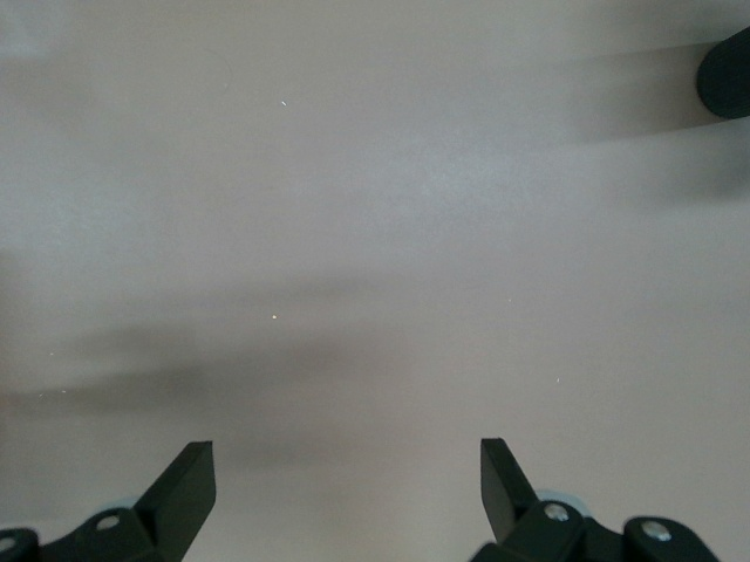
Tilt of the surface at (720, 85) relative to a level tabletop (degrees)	74
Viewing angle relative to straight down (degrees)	7
